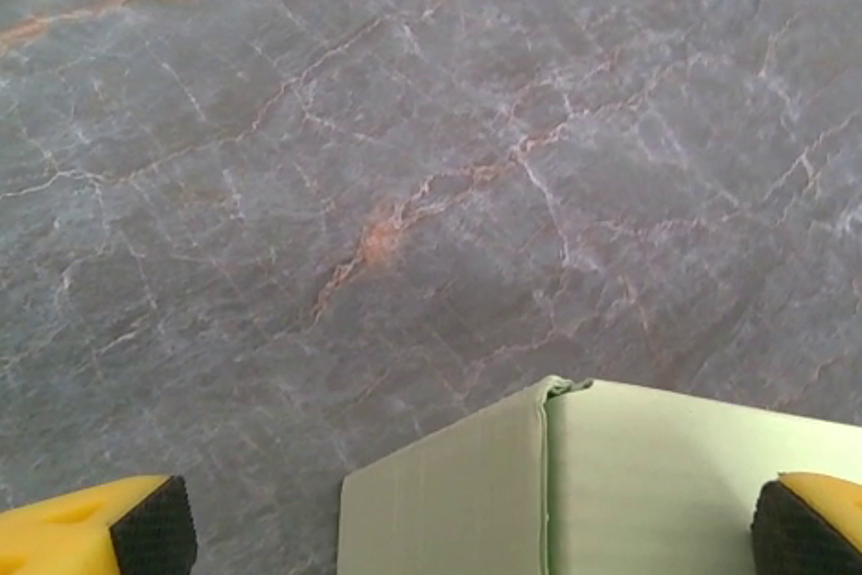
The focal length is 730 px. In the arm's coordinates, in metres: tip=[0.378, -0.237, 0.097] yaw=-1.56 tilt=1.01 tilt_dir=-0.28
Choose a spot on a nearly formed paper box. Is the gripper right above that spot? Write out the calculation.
Nearly formed paper box: at (559, 539)
Spot straight below the gripper: (315, 565)
Offset right in the image ≈ 0.008 m
Offset up in the image ≈ -0.003 m
Image right, in the arm's axes = (cos(yaw), sin(yaw)) = (cos(-1.56), sin(-1.56)) = (0.011, -1.000)
Image up, in the arm's axes = (-sin(yaw), cos(yaw)) = (1.000, 0.011)
Move = offset right × image right + offset up × image up = 0.008 × (0.011, -1.000) + (-0.003) × (1.000, 0.011) = (-0.003, -0.008) m
New position = tip + move = (0.378, -0.237) + (-0.003, -0.008) = (0.375, -0.245) m
Distance to move = √((-0.003)² + (-0.008)²) = 0.009 m
Lined up (within 0.02 m)? 0.009 < 0.02, so yes
